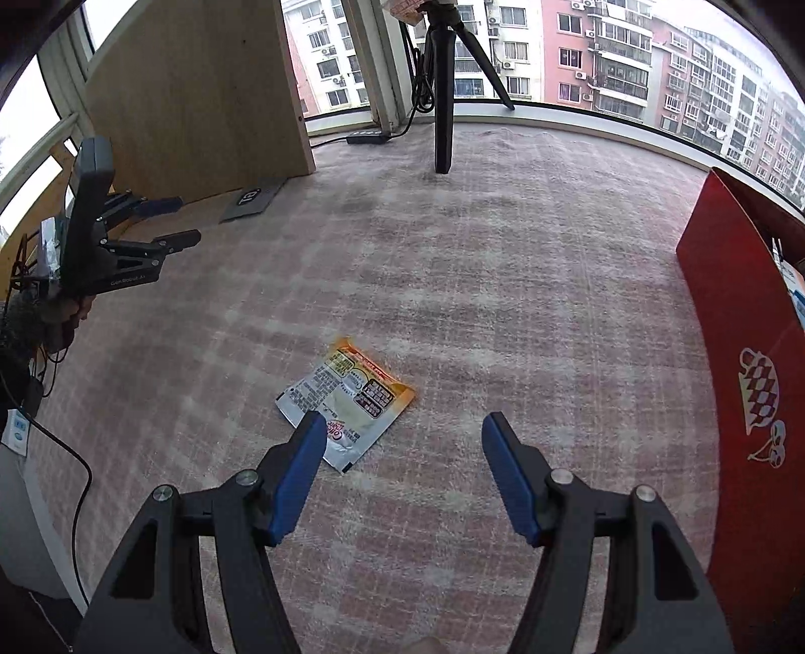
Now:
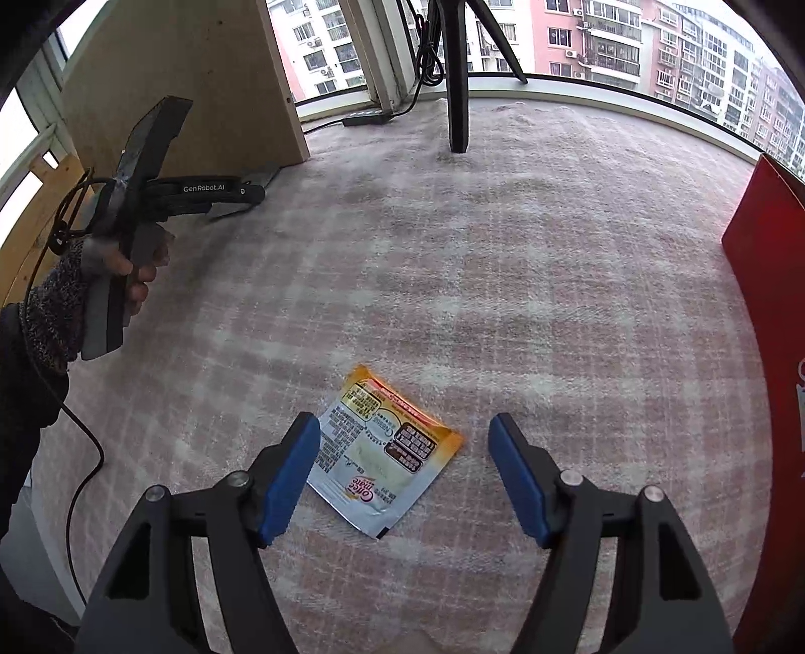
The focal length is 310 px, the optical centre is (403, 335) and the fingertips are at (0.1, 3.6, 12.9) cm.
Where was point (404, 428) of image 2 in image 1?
[370, 383]
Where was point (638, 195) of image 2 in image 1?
[596, 211]
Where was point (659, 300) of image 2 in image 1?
[599, 298]
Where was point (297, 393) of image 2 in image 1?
[290, 358]
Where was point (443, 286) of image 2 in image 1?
[412, 281]
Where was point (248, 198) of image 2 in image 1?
[259, 203]
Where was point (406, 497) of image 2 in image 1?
[367, 438]
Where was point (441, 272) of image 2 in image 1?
[412, 270]
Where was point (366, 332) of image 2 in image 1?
[349, 313]
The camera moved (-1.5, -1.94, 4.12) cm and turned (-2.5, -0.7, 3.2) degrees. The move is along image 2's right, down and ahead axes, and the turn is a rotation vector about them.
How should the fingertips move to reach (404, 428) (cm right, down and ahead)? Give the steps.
Match in image 1: (370, 383)
Lens distortion: small
Corrected for the turn = (370, 383) rotated by (2.5, 0.7, -3.2) degrees = (376, 371)
Shift in y = 371 - 428 = -57 px
Pixels from centre = 371 - 335 = 36 px
Depth = (focal length * move down - pixels from centre * move ahead) / shift = (310 * (-1.94) - 36 * 4.12) / (-57) = (-601.4 - 148.32) / (-57) = -749.72 / (-57) = 13.2 cm
Right of the camera ≈ 0.0 cm
Down from the camera ≈ 4.1 cm
Offset = (right, down, depth) - fingertips = (0.0, 4.1, 13.2) - (0.1, 3.6, 12.9) = (-0.1, 0.5, 0.3) cm
Between the fingers? yes
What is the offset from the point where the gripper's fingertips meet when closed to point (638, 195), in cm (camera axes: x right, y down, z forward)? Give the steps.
Match in image 1: (596, 211)
Lens distortion: too large to triangulate
Depth by eye ≈ 16.8 cm
Right of the camera ≈ 17.9 cm
Down from the camera ≈ -10.7 cm
Offset = (right, down, depth) - fingertips = (17.9, -10.7, 16.8) - (0.1, 3.6, 12.9) = (17.8, -14.3, 3.9) cm
Between the fingers? no
